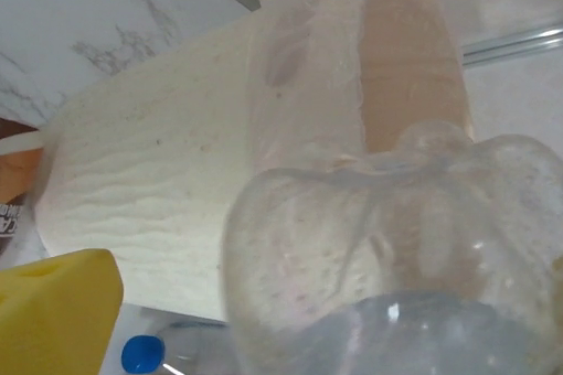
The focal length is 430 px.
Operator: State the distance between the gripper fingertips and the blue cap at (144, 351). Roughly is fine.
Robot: 35 centimeters
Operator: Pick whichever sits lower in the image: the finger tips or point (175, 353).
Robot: point (175, 353)
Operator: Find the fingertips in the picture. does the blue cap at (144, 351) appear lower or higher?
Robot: lower
